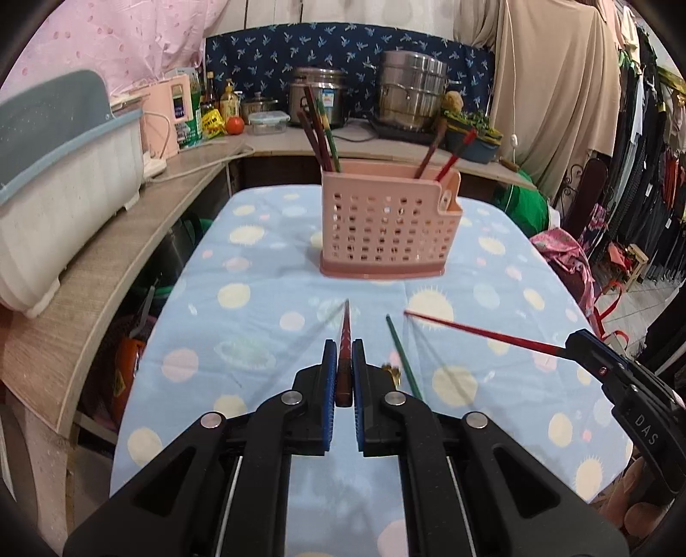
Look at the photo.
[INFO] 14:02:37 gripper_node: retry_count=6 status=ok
**Question:** Please report the distance between the lens and the green chopstick at (401,351). (in cm) Round it.
**Answer:** 28

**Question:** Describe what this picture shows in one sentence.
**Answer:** A black gripper holds a dark reddish stick over a table with a light blue spotted cloth, where a pink perforated basket holds more sticks, with a cluttered counter and hanging clothes in the background.

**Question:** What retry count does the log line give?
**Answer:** 6 retries

**Question:** Which is farther away in this picture, the pink perforated plastic utensil basket at (388,223) or point (327,473)?
**Answer:** pink perforated plastic utensil basket at (388,223)

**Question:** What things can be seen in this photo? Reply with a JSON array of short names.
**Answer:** ["black gripper", "dark reddish stick", "green stick", "pink perforated basket", "light blue spotted tablecloth", "metal pots", "wooden counter", "white and grey plastic container", "beige curtain", "hanging clothes"]

**Question:** How far away does point (255,159) sit from the point where this was shot? (in cm) Round it.
**Answer:** 81

